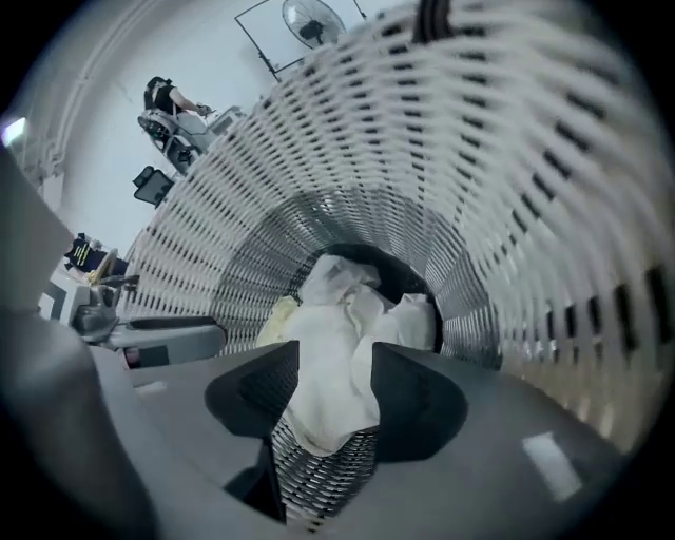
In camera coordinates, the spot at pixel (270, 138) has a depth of 16.5 centimetres.
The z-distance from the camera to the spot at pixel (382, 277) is 31.9 centimetres.
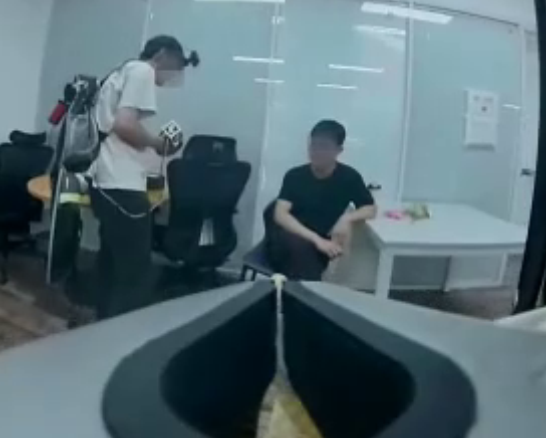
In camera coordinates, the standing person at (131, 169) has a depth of 114.7 centimetres.
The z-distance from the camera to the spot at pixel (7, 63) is 182.1 centimetres.
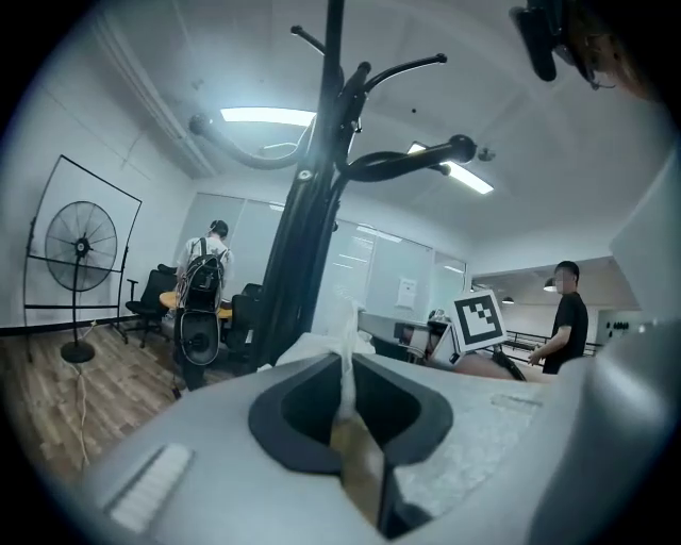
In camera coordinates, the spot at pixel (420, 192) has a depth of 248.7 centimetres.
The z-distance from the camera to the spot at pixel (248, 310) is 151.9 centimetres.
